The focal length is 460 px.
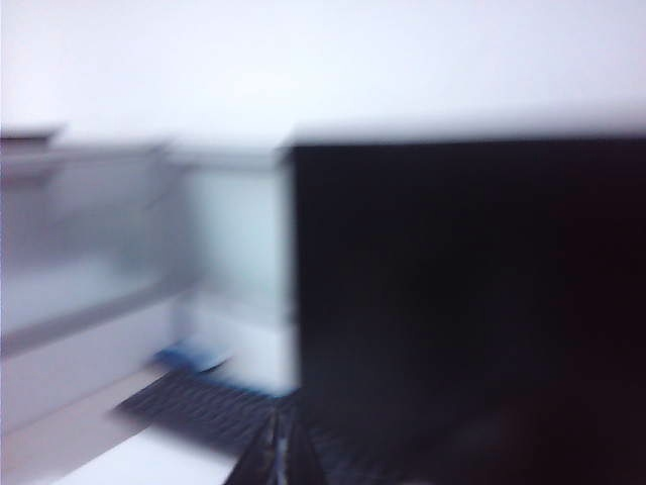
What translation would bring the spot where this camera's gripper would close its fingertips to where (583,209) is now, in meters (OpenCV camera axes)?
(0.171, -0.057, 0.198)

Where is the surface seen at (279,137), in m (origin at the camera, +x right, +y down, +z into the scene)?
(-0.081, -0.168, 0.747)

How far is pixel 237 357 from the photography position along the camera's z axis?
2.865 feet

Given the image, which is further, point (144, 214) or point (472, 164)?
point (144, 214)

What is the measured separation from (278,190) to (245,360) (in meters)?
0.34

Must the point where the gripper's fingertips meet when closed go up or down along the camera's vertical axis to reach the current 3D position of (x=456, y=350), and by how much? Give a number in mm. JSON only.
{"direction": "down", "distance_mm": 53}

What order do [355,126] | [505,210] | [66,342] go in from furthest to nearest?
[66,342]
[355,126]
[505,210]

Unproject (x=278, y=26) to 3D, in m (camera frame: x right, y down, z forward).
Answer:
(-0.078, -0.329, 0.710)

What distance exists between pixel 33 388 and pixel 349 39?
0.69 meters

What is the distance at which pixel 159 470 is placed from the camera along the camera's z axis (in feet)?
1.91

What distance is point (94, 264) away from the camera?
2.529 feet

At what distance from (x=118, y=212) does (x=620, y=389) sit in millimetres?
759

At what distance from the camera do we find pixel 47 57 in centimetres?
105.3

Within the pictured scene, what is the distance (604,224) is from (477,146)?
0.315 feet

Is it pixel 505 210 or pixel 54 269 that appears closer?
pixel 505 210

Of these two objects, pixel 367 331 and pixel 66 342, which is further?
pixel 66 342

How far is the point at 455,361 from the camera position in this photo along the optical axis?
38.2 centimetres

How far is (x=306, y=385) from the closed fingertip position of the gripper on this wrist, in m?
0.44

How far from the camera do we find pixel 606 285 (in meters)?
0.30

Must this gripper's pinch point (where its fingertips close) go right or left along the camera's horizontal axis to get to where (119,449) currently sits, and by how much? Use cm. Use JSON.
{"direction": "left", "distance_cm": 27.3}

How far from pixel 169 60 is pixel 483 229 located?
72.7 centimetres

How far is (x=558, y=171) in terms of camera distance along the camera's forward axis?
0.977ft

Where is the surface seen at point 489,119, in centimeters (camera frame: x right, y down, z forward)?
(19.8, -15.0, 56.9)

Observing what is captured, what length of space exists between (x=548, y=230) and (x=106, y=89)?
946 millimetres

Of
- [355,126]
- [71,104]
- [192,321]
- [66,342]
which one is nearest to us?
[355,126]

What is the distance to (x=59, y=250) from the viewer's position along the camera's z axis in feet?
2.35

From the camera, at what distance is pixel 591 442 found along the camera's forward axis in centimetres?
32.8
